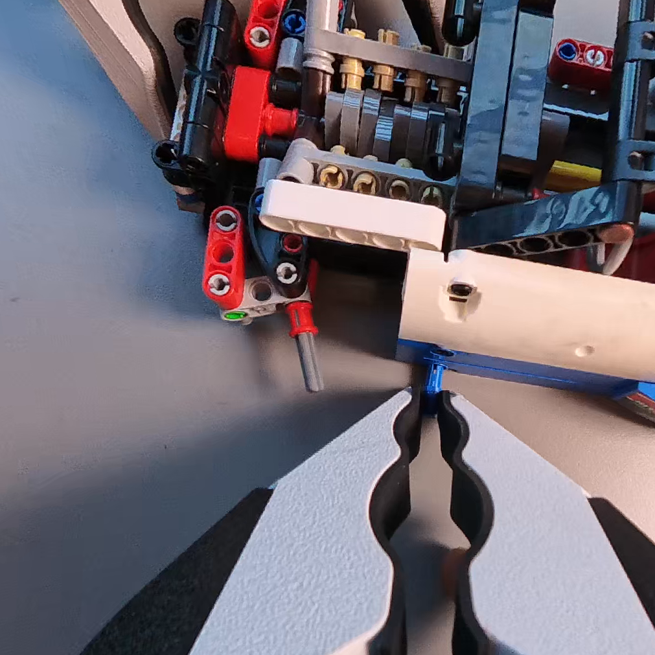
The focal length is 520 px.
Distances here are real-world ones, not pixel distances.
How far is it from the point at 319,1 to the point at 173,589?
0.442 feet

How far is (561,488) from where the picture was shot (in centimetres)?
8.6

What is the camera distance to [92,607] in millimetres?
144

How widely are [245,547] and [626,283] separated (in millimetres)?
95

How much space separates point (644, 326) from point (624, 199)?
0.109 ft

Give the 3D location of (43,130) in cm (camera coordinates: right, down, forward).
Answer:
(-7.7, -5.2, 18.5)

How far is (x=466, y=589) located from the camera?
68 mm

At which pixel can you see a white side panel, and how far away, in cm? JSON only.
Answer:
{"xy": [587, 319], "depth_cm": 11.2}

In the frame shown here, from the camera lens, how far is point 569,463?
0.142m

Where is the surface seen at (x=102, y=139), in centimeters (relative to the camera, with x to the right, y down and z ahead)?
(-6.2, -5.0, 18.3)

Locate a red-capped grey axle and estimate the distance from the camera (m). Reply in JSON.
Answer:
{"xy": [304, 345], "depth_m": 0.143}

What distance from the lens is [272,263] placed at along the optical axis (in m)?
0.138

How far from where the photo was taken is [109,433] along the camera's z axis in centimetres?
15.8

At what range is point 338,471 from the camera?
99mm

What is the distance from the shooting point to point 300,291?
0.140 m

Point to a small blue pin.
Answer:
(431, 383)
